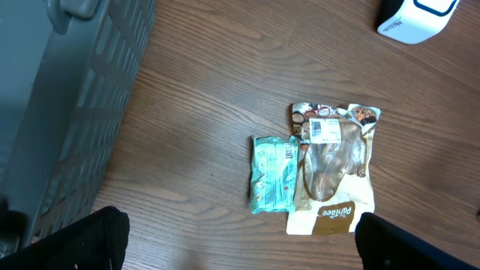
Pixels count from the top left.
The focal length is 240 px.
In reality, the green packet is 7 centimetres wide.
From one end to the other, the green packet is roughly 11 centimetres.
